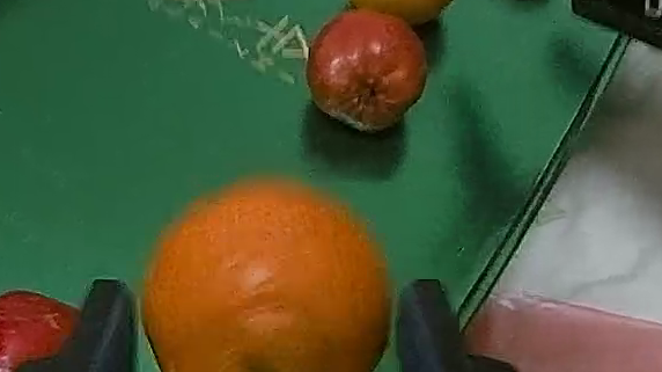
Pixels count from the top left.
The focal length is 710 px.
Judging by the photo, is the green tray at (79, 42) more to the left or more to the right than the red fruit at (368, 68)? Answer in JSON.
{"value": "left"}
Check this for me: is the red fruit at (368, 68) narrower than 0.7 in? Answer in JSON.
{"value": false}
